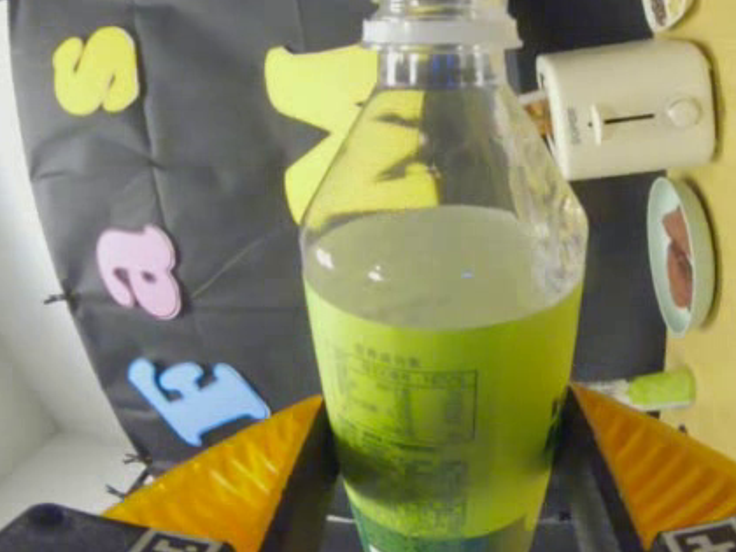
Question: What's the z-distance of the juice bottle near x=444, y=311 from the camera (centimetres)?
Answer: Around 9.9 centimetres.

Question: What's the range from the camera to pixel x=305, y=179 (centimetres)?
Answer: Around 94.1 centimetres.

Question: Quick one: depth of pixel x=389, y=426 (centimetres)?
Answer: Around 11.5 centimetres.

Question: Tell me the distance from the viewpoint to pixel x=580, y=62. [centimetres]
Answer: Around 52.0 centimetres.

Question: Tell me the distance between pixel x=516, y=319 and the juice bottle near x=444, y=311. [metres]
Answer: Around 0.013 metres.

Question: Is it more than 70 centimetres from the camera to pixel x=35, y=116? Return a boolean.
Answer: True

